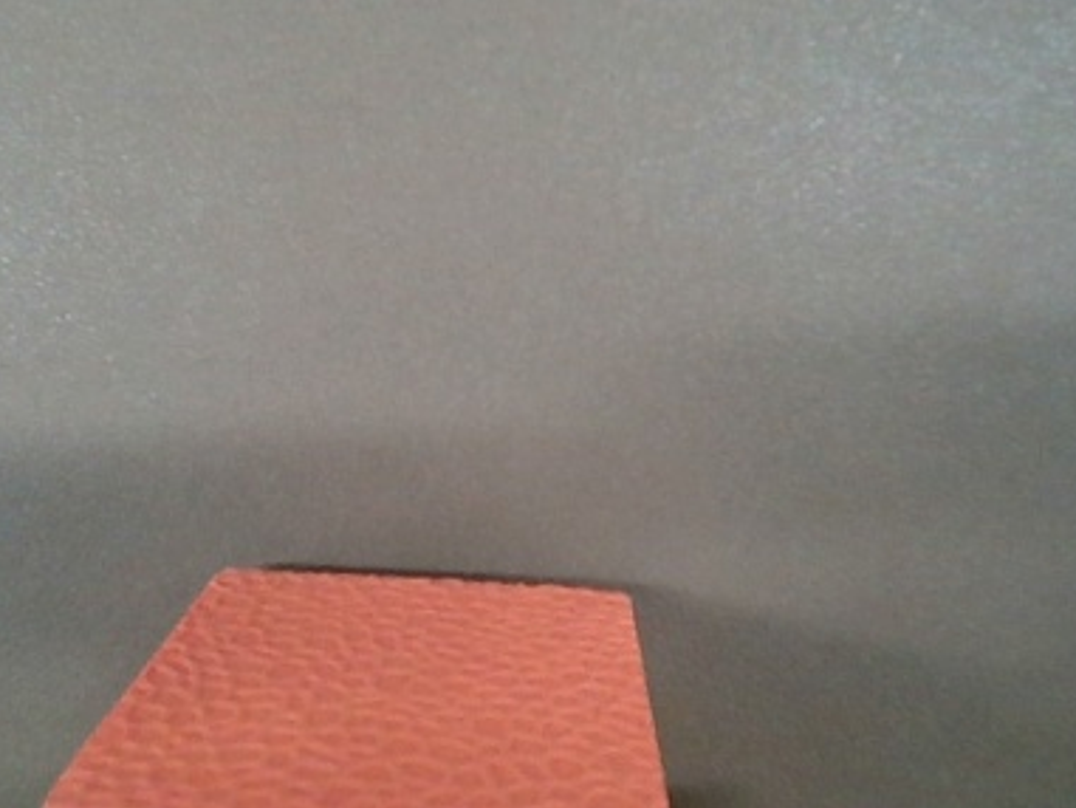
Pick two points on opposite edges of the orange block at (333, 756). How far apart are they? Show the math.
True size: about 6.1 cm
Edge pixels: (86, 744), (662, 773)
Size in pixels = sqrt((662 - 86)^2 + (773 - 744)^2) = 577 px
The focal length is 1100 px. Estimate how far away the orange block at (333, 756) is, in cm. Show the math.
Depth = focal length * true size / size in pixels = 1100 * 6.1 / 577 = 11.6 cm
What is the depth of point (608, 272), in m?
0.152
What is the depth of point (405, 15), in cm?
15.0
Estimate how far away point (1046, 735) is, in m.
0.155
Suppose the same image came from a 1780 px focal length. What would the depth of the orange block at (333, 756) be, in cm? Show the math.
Depth = focal length * true size / size in pixels = 1780 * 6.1 / 577 = 18.8 cm
